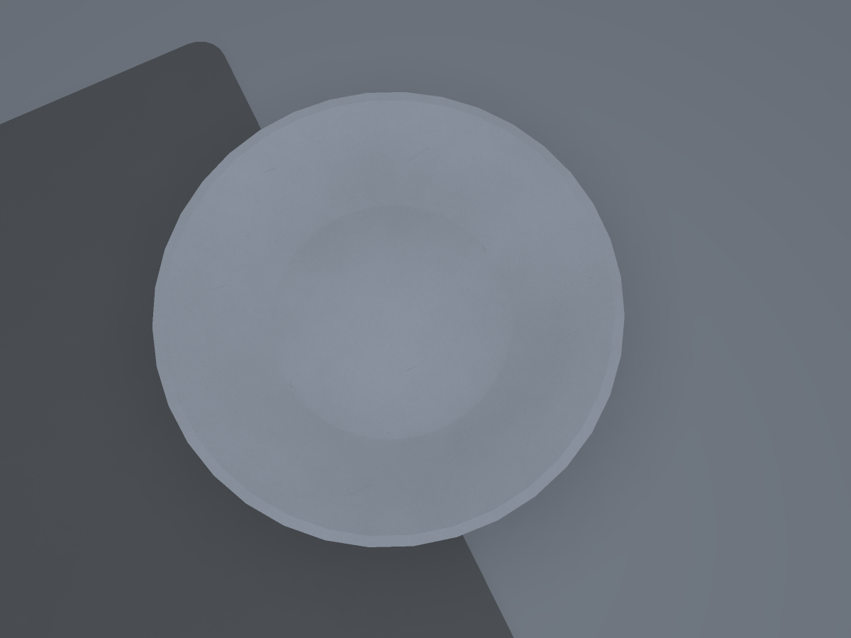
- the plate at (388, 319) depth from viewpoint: 236 millimeters
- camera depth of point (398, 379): 231 millimeters
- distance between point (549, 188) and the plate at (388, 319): 66 millimeters
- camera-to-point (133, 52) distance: 266 millimeters
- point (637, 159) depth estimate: 255 millimeters
